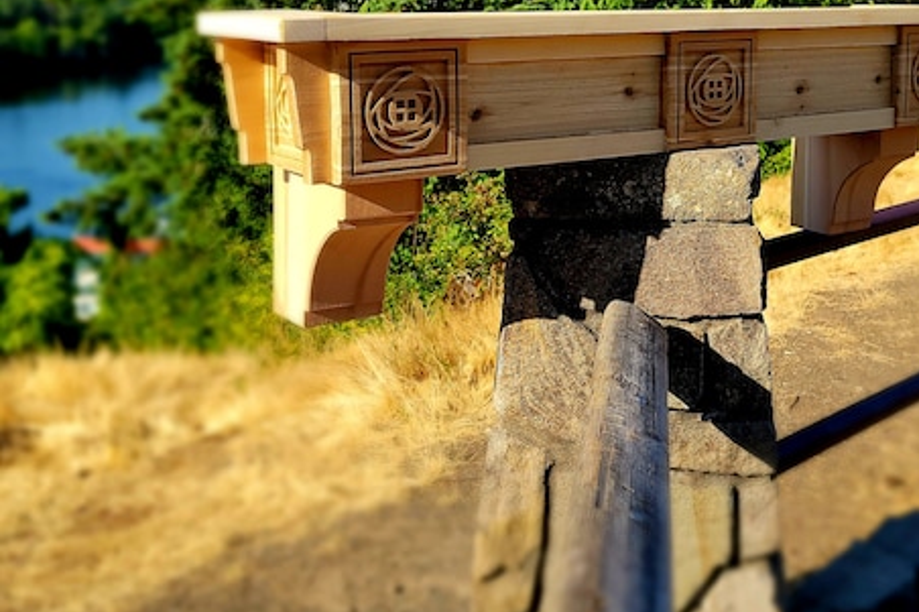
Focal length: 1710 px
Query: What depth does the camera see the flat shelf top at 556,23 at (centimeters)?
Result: 263.9 centimeters from the camera.
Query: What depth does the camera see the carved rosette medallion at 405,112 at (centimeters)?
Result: 253.6 centimeters from the camera.
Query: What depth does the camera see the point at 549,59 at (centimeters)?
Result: 270.5 centimeters from the camera.
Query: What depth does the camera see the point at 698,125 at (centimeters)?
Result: 293.7 centimeters from the camera.
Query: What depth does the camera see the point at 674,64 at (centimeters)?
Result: 287.3 centimeters from the camera.
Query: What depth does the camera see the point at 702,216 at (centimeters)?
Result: 321.1 centimeters from the camera.
